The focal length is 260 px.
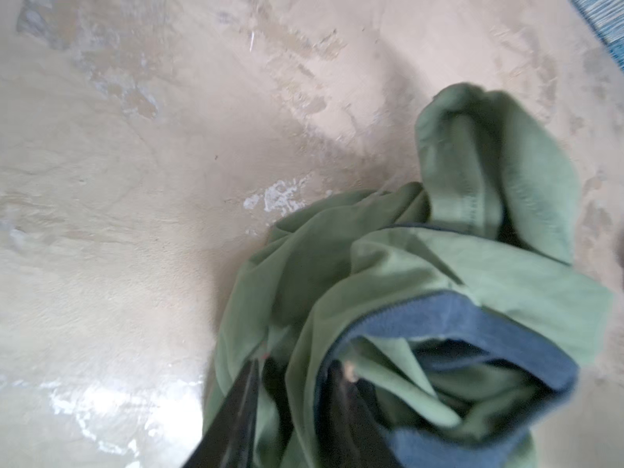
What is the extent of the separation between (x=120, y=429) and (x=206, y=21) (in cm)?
22.3

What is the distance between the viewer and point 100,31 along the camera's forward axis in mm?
130

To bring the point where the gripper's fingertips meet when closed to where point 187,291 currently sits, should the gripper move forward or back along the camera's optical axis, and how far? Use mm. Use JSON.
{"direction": "forward", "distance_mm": 54}

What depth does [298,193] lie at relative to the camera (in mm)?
178

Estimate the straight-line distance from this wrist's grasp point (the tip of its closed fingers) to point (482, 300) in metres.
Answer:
0.092

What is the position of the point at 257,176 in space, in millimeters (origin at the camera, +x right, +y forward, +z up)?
(-36, 166, 35)

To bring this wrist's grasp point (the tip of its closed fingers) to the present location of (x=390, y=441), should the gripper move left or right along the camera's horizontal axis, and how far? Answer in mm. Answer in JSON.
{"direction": "right", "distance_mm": 37}

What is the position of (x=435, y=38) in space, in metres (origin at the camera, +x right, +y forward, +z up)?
(0.105, 0.229, 0.157)

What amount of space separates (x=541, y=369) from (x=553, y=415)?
250mm

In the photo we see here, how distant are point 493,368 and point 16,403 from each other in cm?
23.0

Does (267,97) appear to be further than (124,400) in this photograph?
Yes

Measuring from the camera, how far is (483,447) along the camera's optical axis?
116mm

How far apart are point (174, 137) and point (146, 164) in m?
0.021

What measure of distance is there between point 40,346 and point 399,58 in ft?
0.953

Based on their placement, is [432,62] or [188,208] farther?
[432,62]

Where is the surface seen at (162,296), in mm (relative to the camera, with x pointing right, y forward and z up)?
(-85, 144, -33)

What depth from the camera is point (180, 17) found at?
14.6 cm

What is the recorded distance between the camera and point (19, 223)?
0.385ft

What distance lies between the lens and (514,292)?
0.417ft

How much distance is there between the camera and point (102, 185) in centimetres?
13.1

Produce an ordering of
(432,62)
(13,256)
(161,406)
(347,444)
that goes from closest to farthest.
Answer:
1. (347,444)
2. (13,256)
3. (161,406)
4. (432,62)

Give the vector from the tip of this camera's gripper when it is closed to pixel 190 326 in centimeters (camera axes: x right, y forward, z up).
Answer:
(-6.4, 5.5, -0.2)

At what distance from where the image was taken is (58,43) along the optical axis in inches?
4.83

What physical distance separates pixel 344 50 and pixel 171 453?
26.9 cm

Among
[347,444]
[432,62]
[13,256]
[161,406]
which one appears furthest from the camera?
[432,62]

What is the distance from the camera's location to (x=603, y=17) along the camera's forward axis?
348 millimetres
